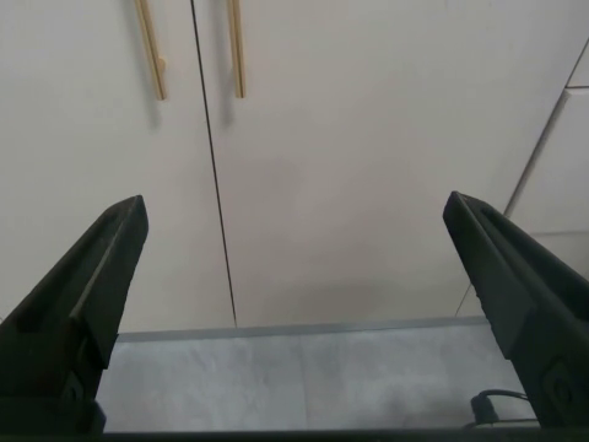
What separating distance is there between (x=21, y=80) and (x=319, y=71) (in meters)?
0.292

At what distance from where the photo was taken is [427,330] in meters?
0.803

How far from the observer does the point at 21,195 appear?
464mm

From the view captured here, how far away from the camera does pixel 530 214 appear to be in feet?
1.823

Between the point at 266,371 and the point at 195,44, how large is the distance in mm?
573

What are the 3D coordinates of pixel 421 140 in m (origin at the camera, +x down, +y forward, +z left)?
(-0.090, 0.460, -0.141)

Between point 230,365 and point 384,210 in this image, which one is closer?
point 384,210

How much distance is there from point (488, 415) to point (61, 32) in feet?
2.632

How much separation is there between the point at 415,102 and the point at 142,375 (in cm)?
64.5

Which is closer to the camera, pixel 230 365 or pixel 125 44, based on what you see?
pixel 125 44

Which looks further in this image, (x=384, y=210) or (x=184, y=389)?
(x=184, y=389)

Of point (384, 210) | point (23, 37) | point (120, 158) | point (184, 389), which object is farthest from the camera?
point (184, 389)

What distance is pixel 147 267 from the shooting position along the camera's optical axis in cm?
56.0

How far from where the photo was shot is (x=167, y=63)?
1.230 feet

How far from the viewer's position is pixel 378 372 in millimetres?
740

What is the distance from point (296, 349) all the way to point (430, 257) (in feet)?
1.049

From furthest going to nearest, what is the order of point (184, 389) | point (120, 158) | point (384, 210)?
point (184, 389) → point (384, 210) → point (120, 158)

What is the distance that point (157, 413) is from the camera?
0.675 m

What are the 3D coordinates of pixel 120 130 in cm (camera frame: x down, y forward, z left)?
(-9.7, 41.7, 18.6)

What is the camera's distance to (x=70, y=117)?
15.85 inches

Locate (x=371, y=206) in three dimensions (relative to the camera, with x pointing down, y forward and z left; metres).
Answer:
(-0.018, 0.519, -0.096)

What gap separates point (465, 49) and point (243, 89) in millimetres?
217

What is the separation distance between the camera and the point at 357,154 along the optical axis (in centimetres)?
46.4
